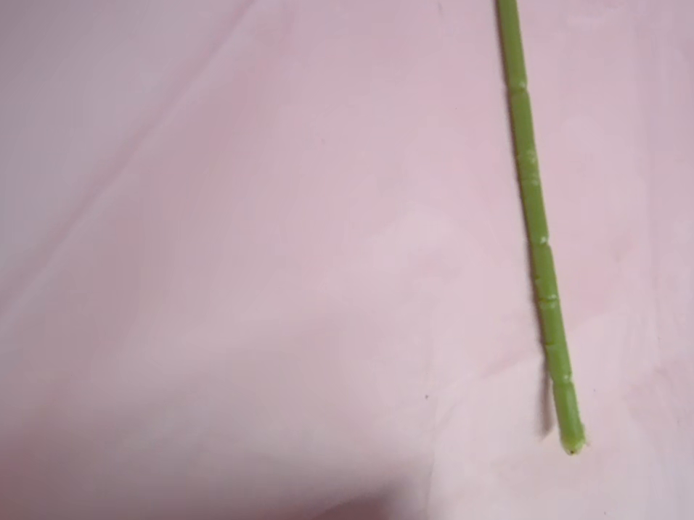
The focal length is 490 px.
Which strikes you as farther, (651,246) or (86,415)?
(651,246)

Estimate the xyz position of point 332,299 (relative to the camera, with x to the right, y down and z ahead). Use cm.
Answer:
(-0.2, 0.7, 9.0)

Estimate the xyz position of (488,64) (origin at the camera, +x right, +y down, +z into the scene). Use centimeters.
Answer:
(3.5, -4.4, 11.8)

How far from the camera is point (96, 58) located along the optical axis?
0.075 metres

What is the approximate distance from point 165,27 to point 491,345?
83 millimetres

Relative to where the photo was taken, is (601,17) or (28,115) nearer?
(28,115)

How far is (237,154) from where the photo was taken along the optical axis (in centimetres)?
8.3

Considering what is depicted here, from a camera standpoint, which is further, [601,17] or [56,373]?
[601,17]

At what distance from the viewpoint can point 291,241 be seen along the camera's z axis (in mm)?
87

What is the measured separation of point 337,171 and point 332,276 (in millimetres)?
18

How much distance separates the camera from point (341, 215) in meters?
0.093

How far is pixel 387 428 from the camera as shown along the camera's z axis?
0.095 meters

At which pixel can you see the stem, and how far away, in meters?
[528, 174], 0.119 meters

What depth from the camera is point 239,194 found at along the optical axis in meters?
0.083

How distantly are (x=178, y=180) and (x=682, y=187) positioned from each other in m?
0.183

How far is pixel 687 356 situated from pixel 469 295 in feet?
0.397

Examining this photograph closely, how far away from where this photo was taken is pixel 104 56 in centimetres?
7.5

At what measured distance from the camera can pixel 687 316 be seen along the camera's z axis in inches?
6.62
